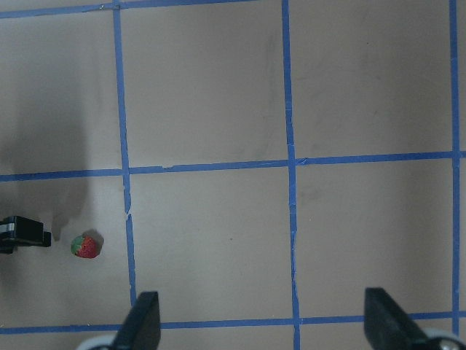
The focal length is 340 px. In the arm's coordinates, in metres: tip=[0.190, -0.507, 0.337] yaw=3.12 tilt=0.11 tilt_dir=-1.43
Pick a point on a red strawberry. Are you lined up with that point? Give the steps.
Red strawberry: pixel (84, 247)
Going straight down, the gripper lands at: (249, 215)
Offset right in the image ≈ -0.233 m
Offset up in the image ≈ -0.037 m
Image right, in the arm's axes = (cos(yaw), sin(yaw)) = (cos(3.12), sin(3.12)) = (-1.000, 0.022)
Image up, in the arm's axes = (-sin(yaw), cos(yaw)) = (-0.022, -1.000)
Move = offset right × image right + offset up × image up = -0.233 × (-1.000, 0.022) + (-0.037) × (-0.022, -1.000) = (0.234, 0.032) m
Target = tip + move = (0.190, -0.507) + (0.234, 0.032) = (0.424, -0.475) m
Distance to move = √(0.234² + 0.032²) = 0.236 m
Lined up (within 0.02 m)? 0.236 ≥ 0.02, so no
